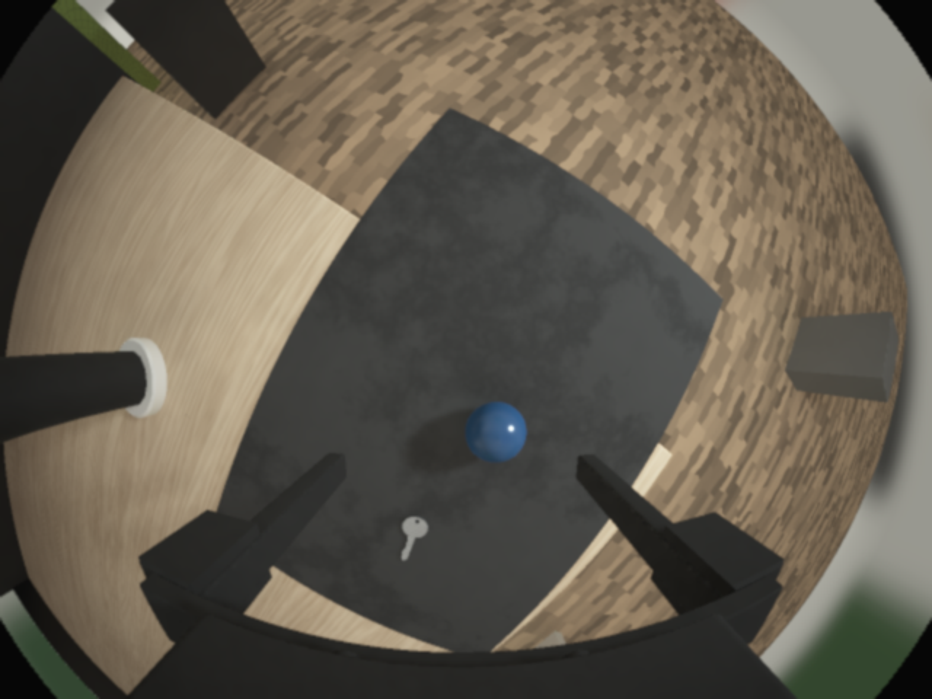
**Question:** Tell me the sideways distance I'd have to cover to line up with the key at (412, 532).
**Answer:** That's 5 cm to the left.

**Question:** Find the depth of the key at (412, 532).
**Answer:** The depth is 27 cm.

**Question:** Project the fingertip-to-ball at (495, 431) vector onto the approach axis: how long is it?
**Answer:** 9 cm from the fingertips.

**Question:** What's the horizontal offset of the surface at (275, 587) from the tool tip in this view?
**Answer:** I'd say 21 cm to the left.

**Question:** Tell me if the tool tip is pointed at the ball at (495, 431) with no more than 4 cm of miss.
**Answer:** yes

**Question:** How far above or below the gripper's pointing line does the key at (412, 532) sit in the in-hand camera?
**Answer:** Approximately 12 cm down.

